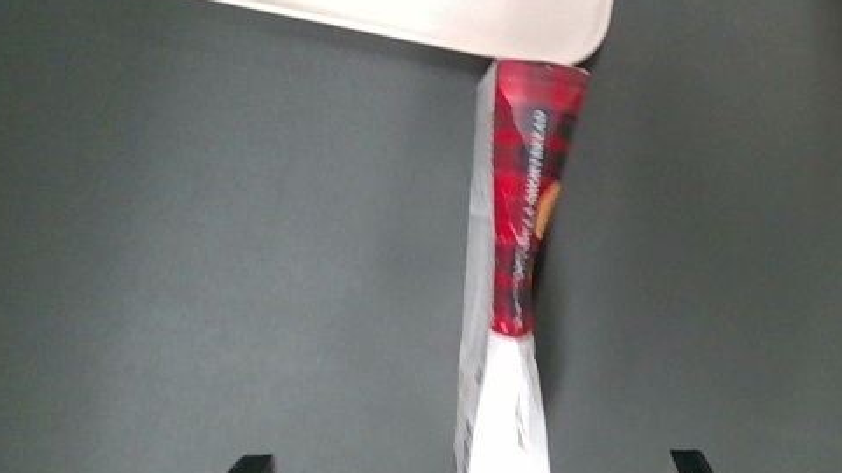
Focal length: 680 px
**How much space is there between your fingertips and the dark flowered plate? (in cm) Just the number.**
no dark flowered plate visible

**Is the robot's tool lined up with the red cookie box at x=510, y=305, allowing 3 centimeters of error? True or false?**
true

